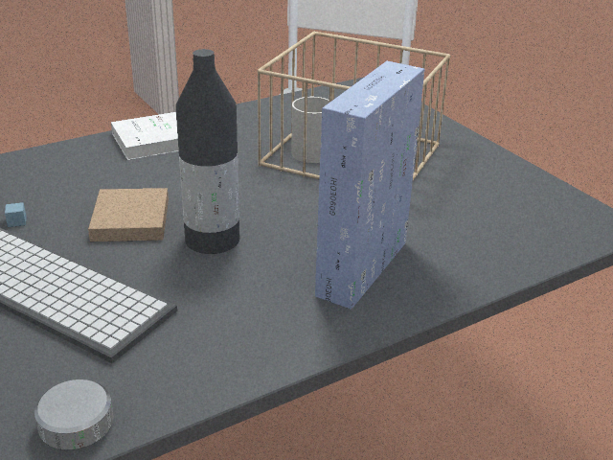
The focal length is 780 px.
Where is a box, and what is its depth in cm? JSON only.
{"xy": [129, 215], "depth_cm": 126.1}
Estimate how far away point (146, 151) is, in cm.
148.7
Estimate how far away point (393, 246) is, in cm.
119.9
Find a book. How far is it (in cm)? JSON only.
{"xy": [147, 135], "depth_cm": 150.8}
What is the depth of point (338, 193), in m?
1.02
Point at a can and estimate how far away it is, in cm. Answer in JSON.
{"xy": [74, 414], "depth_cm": 87.6}
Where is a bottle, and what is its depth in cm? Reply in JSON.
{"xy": [208, 159], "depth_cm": 112.8}
